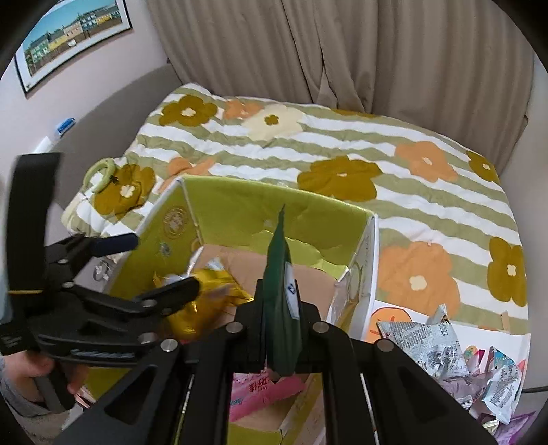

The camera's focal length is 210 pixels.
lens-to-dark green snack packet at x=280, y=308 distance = 8.3cm.
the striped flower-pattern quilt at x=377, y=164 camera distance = 61.8cm.
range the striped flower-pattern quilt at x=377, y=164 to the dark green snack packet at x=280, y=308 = 68.6cm.
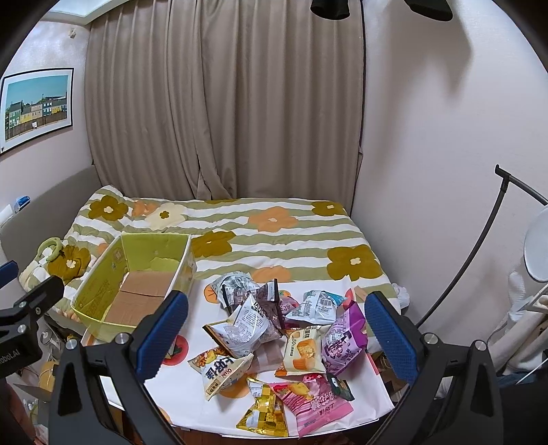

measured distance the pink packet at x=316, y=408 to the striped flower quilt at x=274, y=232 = 87.8cm.
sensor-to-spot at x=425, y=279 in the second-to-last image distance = 40.7cm.
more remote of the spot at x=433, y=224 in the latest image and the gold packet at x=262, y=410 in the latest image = The spot at x=433, y=224 in the latest image.
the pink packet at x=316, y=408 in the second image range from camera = 24.2cm.
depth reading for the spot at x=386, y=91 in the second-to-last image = 75.0cm.
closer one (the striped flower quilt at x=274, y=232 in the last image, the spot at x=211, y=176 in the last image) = The striped flower quilt at x=274, y=232 in the last image.
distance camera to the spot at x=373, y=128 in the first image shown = 72.5cm.
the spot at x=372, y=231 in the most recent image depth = 123.0cm.
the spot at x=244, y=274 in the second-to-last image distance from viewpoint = 27.6cm.
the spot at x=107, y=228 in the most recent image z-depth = 91.8cm.
